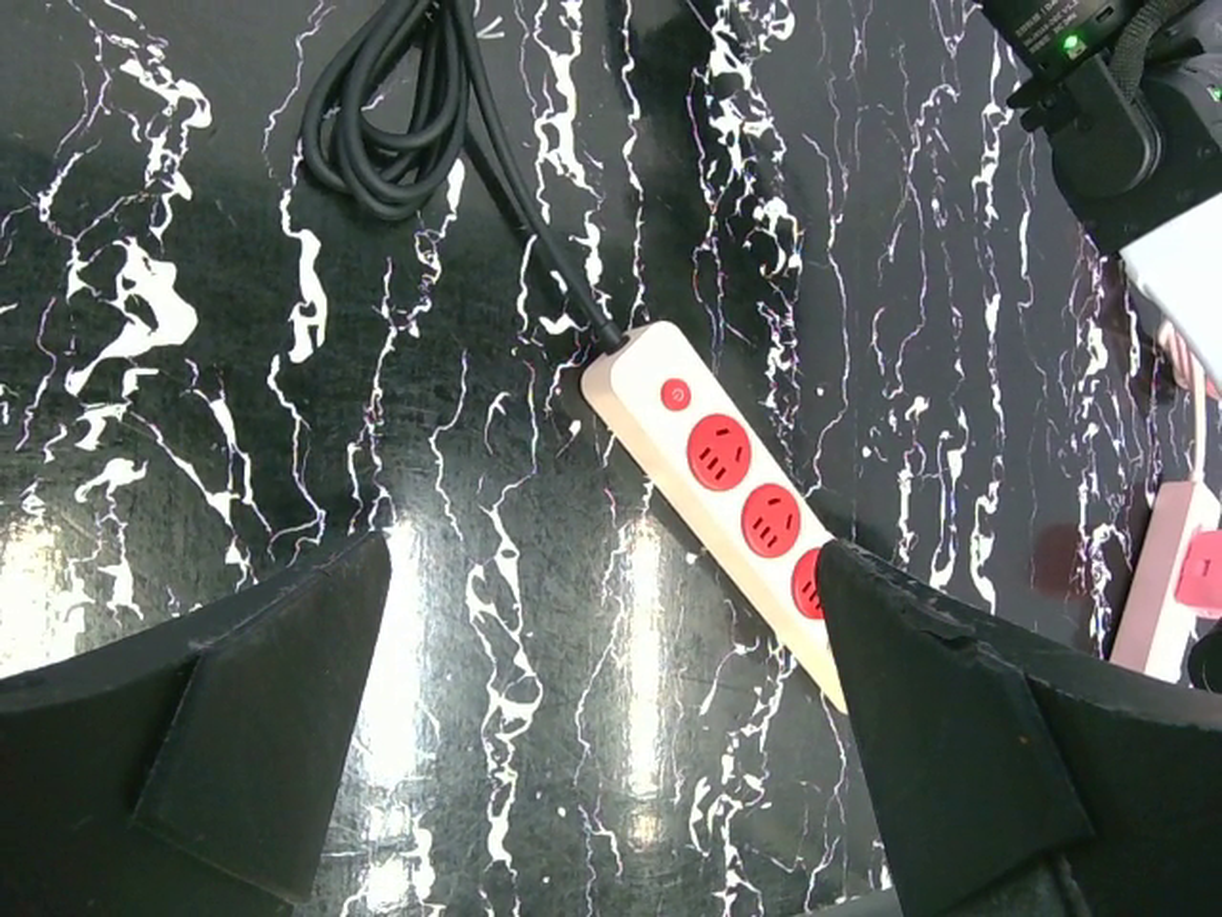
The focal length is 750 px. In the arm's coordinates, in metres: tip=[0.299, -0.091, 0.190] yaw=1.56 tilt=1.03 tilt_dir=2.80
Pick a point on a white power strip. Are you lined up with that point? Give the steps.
White power strip: pixel (655, 392)
Where the gripper would land if lowered straight down: (397, 540)
Offset right in the image ≈ 0.104 m
Offset up in the image ≈ 0.067 m
Image right, in the arm's axes = (cos(yaw), sin(yaw)) = (cos(1.56), sin(1.56)) = (0.011, 1.000)
Image up, in the arm's axes = (-sin(yaw), cos(yaw)) = (-1.000, 0.011)
Move = offset right × image right + offset up × image up = 0.104 × (0.011, 1.000) + 0.067 × (-1.000, 0.011) = (-0.066, 0.105) m
New position = tip + move = (0.299, -0.091) + (-0.066, 0.105) = (0.233, 0.014) m
Length of the move = √((-0.066)² + 0.105²) = 0.124 m
Lined up (within 0.02 m)? 0.124 ≥ 0.02, so no
